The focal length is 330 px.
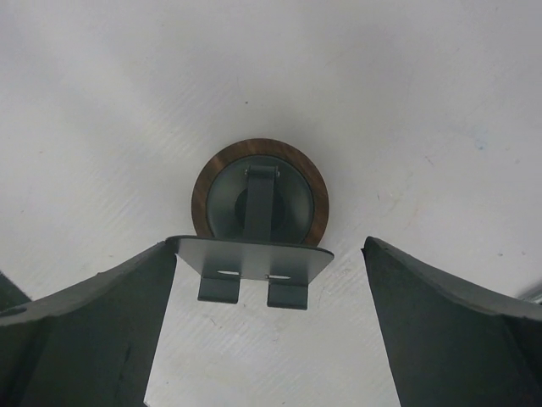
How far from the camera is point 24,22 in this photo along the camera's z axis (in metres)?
0.218

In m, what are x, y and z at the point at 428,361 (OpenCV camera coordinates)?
(0.043, 0.043, 0.091)

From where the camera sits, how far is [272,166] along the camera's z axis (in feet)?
0.708

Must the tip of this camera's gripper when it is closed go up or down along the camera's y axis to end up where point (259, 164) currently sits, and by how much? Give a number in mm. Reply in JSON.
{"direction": "up", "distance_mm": 46}

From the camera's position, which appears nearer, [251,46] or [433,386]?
[433,386]

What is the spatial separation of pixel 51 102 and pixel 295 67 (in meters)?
0.167

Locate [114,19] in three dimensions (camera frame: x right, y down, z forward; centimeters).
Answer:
(-10.5, -12.5, 21.8)

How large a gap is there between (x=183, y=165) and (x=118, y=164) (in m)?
0.045

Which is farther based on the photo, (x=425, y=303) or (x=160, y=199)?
(x=160, y=199)

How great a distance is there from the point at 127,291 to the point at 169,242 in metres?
0.035

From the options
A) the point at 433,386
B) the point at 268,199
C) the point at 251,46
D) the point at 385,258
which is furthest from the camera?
the point at 251,46

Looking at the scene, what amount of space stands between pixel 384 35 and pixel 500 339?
8.50 inches

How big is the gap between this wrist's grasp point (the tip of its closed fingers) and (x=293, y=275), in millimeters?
38

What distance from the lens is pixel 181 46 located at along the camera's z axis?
22.0 centimetres

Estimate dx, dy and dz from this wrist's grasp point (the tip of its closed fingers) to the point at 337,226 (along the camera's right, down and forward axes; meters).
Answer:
(0.047, -0.005, 0.080)

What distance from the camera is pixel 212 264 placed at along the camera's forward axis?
16.6 centimetres

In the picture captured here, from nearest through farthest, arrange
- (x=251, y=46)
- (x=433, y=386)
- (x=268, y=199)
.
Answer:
(x=433, y=386)
(x=268, y=199)
(x=251, y=46)

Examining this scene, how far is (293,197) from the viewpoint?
21.9cm

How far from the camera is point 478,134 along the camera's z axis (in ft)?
0.743

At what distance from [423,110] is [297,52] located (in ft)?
0.309

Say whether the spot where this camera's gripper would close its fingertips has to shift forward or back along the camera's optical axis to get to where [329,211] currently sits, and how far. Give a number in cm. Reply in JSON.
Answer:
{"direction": "forward", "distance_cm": 7.9}

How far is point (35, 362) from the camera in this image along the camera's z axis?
0.063 meters

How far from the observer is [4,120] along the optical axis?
222mm

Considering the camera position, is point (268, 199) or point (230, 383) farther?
point (230, 383)

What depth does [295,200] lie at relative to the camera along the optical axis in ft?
0.720

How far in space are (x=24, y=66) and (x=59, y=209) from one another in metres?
0.098

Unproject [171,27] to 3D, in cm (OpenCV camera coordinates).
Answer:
(-6.7, -12.1, 21.9)
